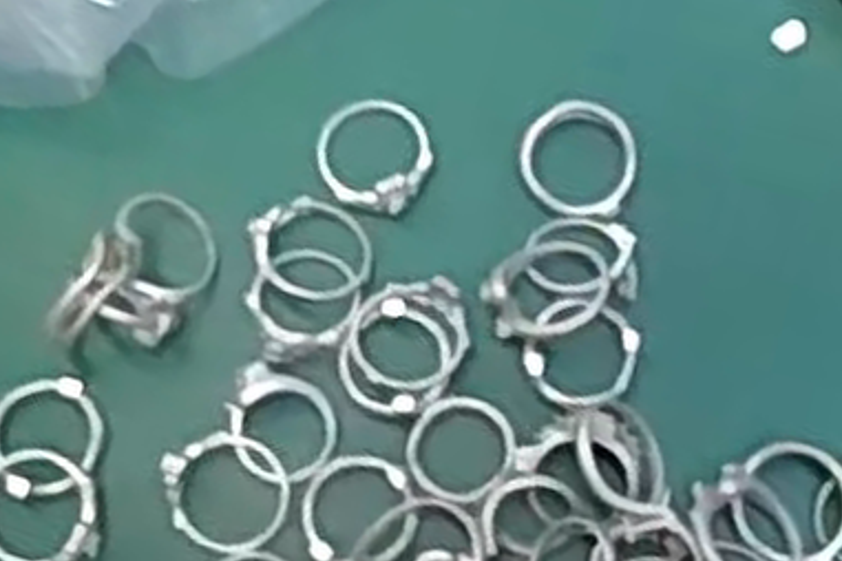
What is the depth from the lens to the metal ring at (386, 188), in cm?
32.4
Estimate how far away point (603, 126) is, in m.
0.320
